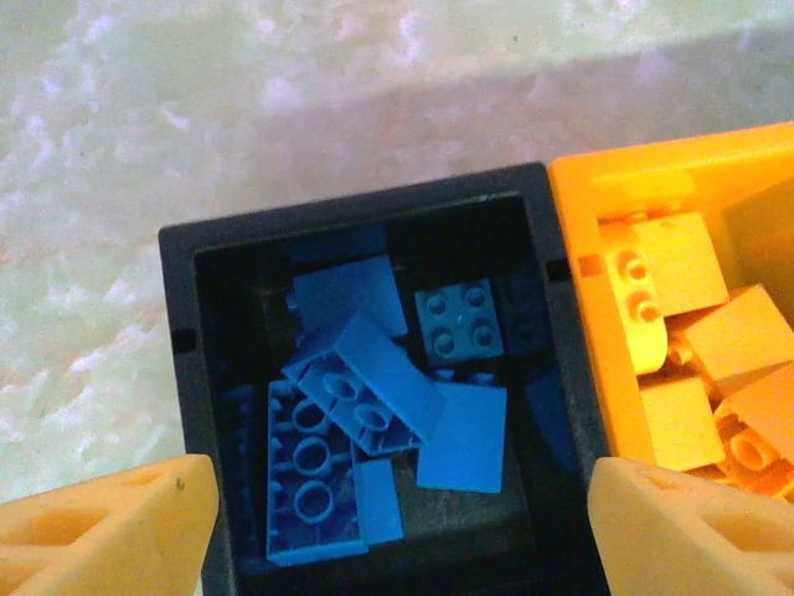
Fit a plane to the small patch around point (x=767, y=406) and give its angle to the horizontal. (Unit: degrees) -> 38
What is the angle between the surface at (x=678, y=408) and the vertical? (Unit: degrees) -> 86
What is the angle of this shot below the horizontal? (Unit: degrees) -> 82
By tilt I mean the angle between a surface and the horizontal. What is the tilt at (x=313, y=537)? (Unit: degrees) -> 23
